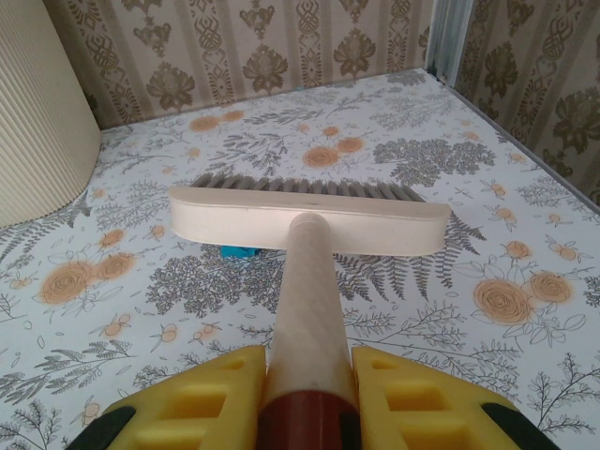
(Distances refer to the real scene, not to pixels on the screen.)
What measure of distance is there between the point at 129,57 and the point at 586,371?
0.591 m

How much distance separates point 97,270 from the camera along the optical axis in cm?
33.0

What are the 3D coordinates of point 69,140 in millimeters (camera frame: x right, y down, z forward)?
(-252, -92, 392)

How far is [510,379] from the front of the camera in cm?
23.7

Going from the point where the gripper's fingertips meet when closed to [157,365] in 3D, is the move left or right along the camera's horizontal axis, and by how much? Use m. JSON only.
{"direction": "left", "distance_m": 0.106}

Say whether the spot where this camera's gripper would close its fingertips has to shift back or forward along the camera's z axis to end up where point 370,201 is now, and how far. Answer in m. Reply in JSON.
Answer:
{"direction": "forward", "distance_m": 0.104}

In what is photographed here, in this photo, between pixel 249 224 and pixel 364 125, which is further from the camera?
pixel 364 125

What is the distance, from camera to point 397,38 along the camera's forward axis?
1.865 feet

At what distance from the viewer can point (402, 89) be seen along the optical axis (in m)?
0.522

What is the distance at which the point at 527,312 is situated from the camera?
26.8cm

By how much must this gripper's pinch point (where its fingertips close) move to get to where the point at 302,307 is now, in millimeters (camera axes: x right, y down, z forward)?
(-1, -12, 11)

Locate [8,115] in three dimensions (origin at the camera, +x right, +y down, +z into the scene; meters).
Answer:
(-0.260, -0.096, 0.320)

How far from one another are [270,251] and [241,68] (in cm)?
33.8

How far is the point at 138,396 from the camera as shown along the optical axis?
0.227 ft

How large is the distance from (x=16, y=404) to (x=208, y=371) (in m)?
0.265

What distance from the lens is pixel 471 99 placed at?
1.878 feet

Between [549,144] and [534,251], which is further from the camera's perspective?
[549,144]

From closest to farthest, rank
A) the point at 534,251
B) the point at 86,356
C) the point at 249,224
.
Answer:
the point at 249,224 → the point at 86,356 → the point at 534,251

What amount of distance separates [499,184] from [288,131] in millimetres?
250

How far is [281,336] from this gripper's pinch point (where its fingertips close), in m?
0.010

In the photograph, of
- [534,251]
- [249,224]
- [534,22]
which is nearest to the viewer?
[249,224]

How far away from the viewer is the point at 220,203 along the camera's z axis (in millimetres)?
186

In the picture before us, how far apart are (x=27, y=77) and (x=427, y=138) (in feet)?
1.354

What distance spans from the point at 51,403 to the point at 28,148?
0.234 m

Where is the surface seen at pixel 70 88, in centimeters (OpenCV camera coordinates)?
(-26.6, -15.6, 41.5)

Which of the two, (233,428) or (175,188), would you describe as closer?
(233,428)

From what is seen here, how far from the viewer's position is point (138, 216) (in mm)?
377
